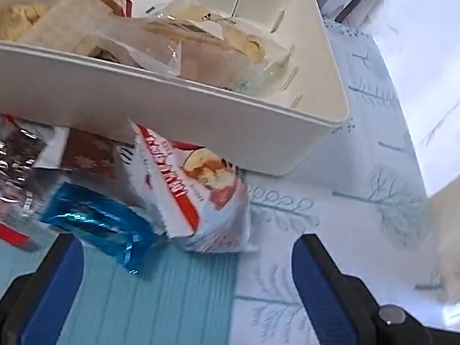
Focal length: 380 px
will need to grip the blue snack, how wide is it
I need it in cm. 3.6 cm wide.
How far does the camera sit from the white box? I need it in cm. 25.7 cm.
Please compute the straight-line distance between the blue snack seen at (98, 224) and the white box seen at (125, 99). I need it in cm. It comes to 8.8 cm.
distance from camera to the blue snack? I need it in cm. It's 24.3 cm away.
